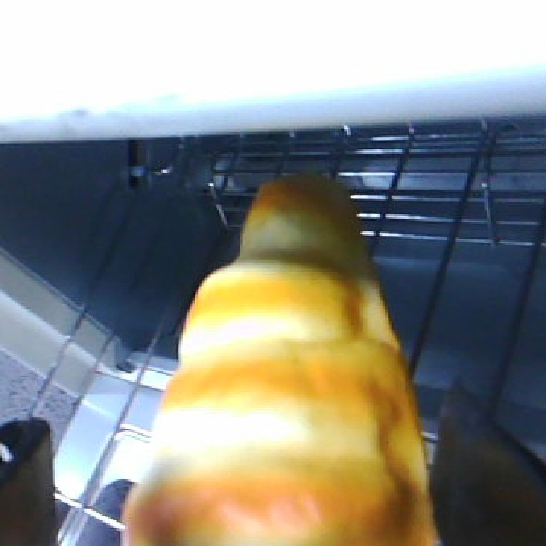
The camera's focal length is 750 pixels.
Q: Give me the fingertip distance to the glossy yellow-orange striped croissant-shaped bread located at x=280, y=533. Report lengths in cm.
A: 1.9 cm
